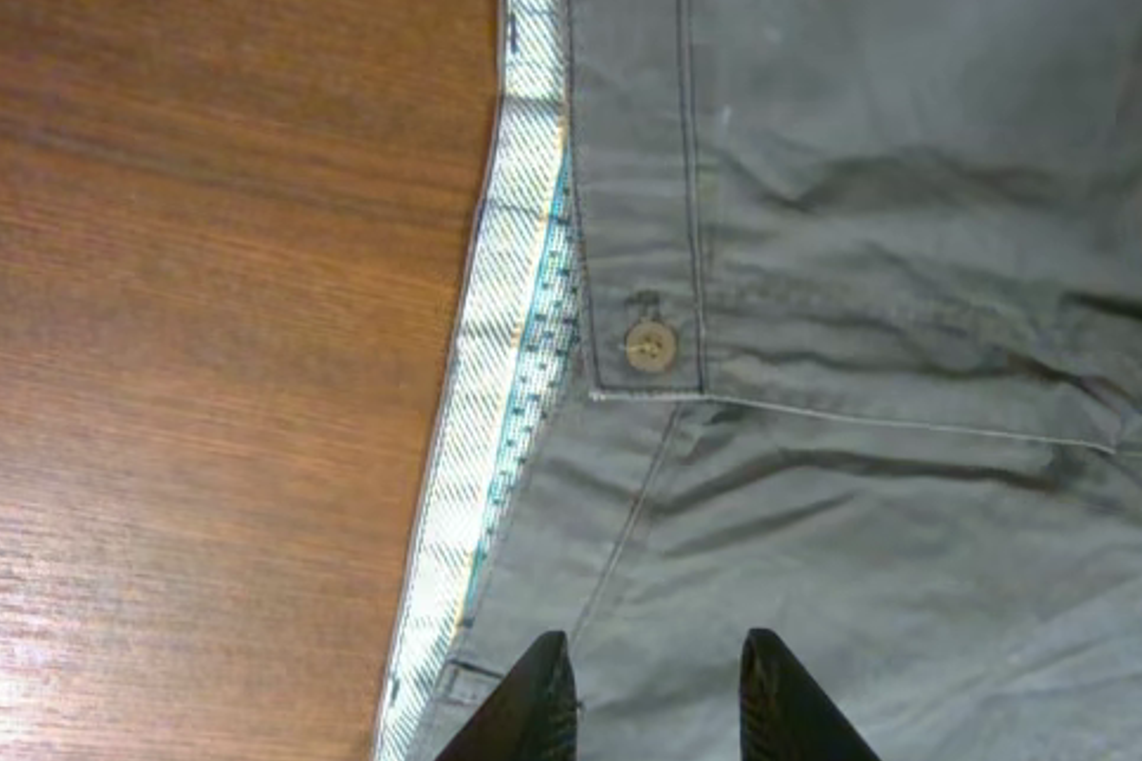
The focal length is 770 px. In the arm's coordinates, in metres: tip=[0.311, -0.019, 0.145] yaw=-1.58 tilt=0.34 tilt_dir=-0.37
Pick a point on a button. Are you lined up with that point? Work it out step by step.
Button: at (649, 339)
Where the gripper would land: (602, 439)
Gap right in the image ≈ 0.015 m
Gap up in the image ≈ 0.032 m
Image right, in the arm's axes = (cos(yaw), sin(yaw)) = (cos(-1.58), sin(-1.58)) = (-0.009, -1.000)
Image up, in the arm's axes = (-sin(yaw), cos(yaw)) = (1.000, -0.009)
Move = gap right × image right + gap up × image up = 0.015 × (-0.009, -1.000) + 0.032 × (1.000, -0.009) = (0.032, -0.015) m
Target = tip + move = (0.311, -0.019) + (0.032, -0.015) = (0.343, -0.034) m
Length of the move = √(0.032² + (-0.015)²) = 0.035 m
Lined up (within 0.02 m)? 0.035 ≥ 0.02, so no
